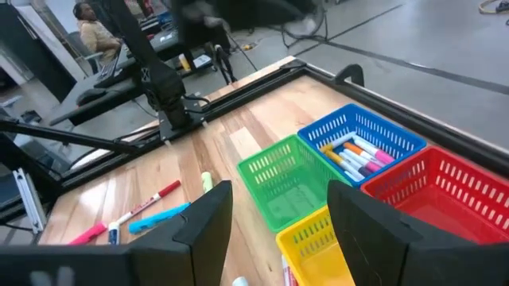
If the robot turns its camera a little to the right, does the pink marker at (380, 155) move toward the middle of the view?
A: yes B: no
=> A
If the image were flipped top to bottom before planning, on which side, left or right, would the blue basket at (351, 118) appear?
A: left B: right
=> B
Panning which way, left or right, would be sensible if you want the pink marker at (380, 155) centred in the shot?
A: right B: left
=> A
